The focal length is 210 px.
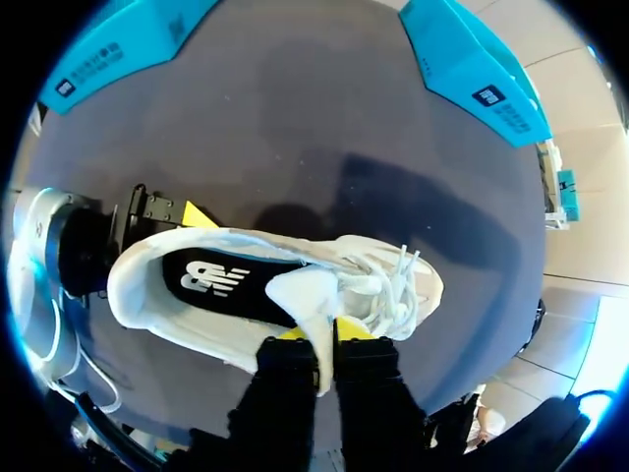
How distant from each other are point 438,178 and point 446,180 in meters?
0.02

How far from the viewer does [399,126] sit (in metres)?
0.24

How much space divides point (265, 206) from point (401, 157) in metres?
0.18

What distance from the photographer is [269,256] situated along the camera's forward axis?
154 millimetres

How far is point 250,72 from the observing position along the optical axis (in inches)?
7.06

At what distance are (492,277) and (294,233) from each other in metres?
0.38

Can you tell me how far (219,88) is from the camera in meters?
0.17

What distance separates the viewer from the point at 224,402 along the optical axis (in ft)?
0.61

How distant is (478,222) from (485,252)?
0.192 feet

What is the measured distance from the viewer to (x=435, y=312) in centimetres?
26.5

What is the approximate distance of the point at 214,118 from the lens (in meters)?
0.17

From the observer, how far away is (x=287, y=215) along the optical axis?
0.20m

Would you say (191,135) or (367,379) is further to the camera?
(191,135)

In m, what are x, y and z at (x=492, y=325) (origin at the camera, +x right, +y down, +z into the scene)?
(0.369, 0.189, 0.327)

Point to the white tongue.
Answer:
(305, 296)

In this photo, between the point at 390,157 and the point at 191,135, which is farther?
the point at 390,157

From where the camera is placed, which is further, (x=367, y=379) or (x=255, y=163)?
(x=255, y=163)

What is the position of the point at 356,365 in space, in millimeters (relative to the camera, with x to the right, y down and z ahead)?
(11, 49, 72)
